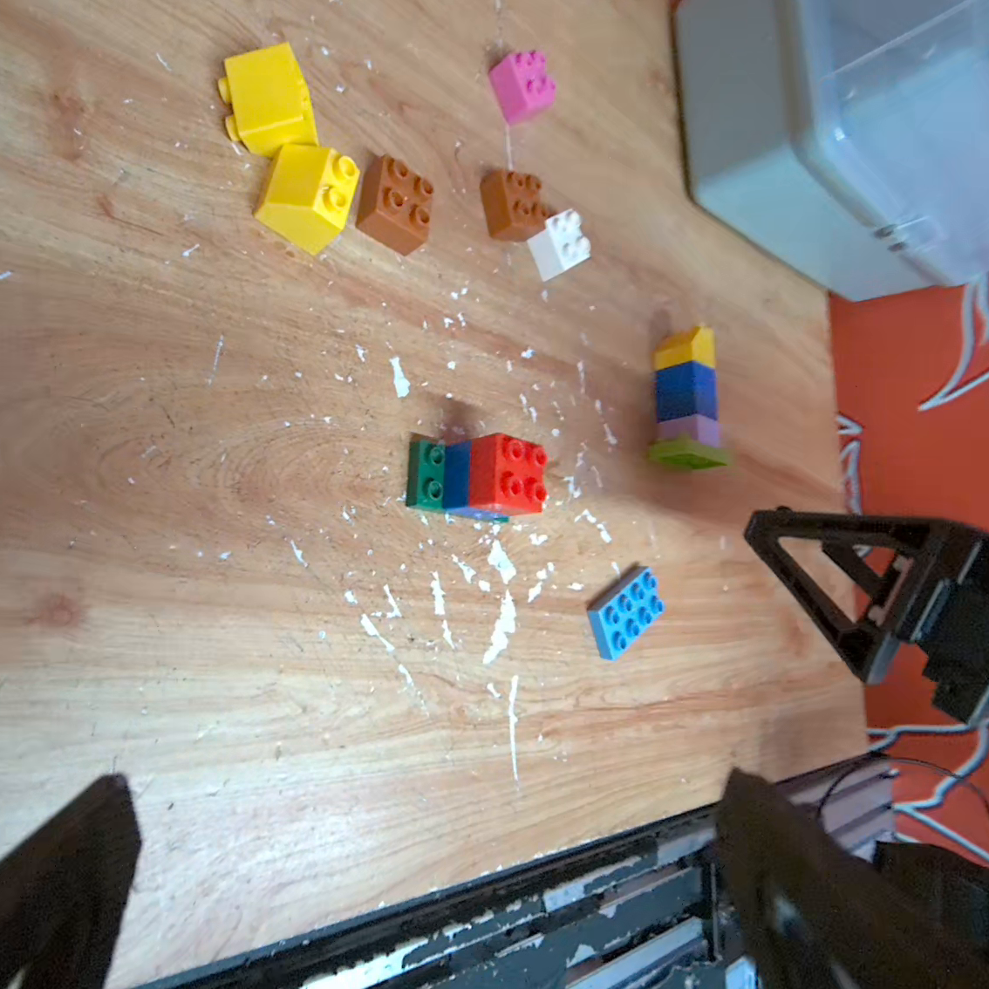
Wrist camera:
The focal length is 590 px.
In a coordinate system for this image where y increases upward, would the small brown studded plastic brick @ (398, 194) get a higher y value than the blue brick @ (624, 611)?
A: no
B: yes
B: yes
If the photo were read like a map with north at the top, which of the blue brick @ (624, 611) or the yellow brick @ (304, 201) would be further north?
A: the yellow brick
B: the blue brick
A: the yellow brick
If crop_x is updated from the blue brick @ (624, 611)'s center x to the small brown studded plastic brick @ (398, 194)'s center x, does the crop move toward the right or left?
A: right
B: left
B: left
Which direction of camera yaw, left or right, would take the yellow brick @ (304, 201) farther from the middle of the image?
A: right
B: left
A: right
